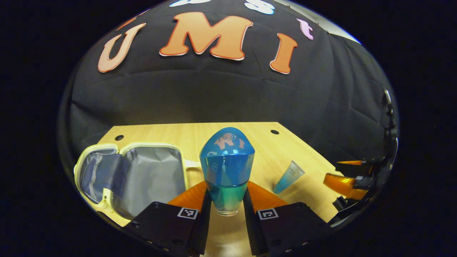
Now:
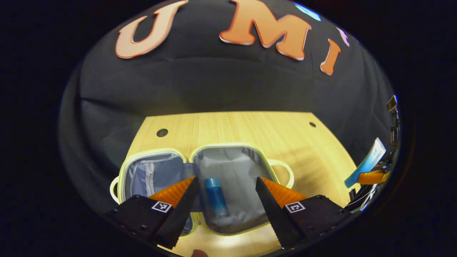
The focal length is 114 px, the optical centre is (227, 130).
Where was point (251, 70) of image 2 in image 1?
[190, 79]
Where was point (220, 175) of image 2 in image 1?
[147, 172]
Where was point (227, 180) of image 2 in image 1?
[151, 176]
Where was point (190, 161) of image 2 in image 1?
[121, 153]
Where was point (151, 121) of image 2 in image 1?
[115, 129]
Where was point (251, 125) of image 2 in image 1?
[196, 132]
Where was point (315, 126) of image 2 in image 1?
[277, 133]
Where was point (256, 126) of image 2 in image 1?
[200, 134]
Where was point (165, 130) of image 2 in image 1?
[122, 136]
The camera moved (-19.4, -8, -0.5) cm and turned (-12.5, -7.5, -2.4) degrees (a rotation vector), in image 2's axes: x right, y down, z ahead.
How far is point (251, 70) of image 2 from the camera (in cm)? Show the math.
In image 1: (190, 79)
Lens distortion: too large to triangulate
Depth ≈ 39.1 cm
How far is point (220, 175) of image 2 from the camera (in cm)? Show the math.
In image 1: (147, 172)
Lens distortion: too large to triangulate
Depth ≈ 32.3 cm
